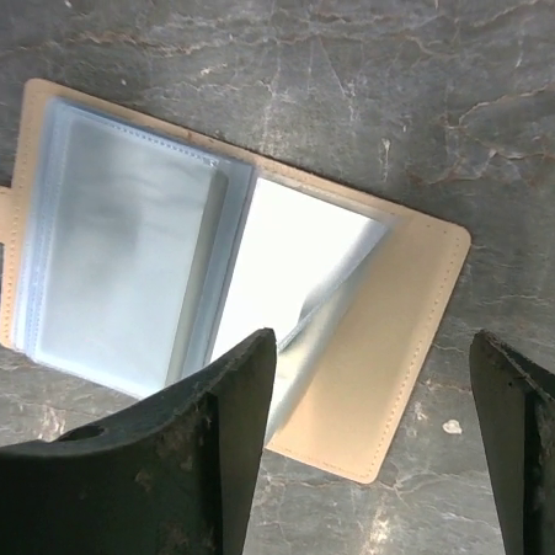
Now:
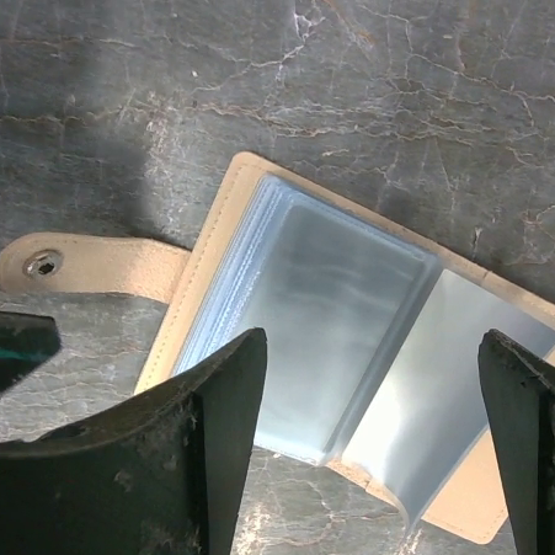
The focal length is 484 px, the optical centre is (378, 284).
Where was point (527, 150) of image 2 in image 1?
[434, 37]
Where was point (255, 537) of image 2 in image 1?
hidden
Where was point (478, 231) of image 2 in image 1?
[386, 144]
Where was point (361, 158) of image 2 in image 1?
[241, 71]
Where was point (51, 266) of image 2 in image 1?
out of view
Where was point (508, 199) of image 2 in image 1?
[419, 101]
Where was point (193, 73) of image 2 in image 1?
[67, 3]
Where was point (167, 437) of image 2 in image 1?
on the gripper
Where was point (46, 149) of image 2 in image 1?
out of view
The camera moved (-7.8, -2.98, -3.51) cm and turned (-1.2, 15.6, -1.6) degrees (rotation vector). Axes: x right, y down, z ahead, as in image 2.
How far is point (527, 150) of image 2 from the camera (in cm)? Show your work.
In image 1: (434, 37)
Lens distortion: small
Corrected for the turn = (434, 37) rotated by (1.2, -15.6, 1.6) degrees = (308, 23)
Disparity in x = 308 - 527 = -219 px
Pixels from centre = 308 - 378 = -70 px
Depth = (focal length * move right - pixels from centre * move ahead) / disparity = (484 * (-7.8) - (-70) * (-3.51)) / (-219) = (-3775.2 - 245.7) / (-219) = -4020.9 / (-219) = 18.4 cm
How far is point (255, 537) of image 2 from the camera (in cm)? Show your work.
In image 1: hidden, so can't triangulate
Estimated depth ~ 21.1 cm
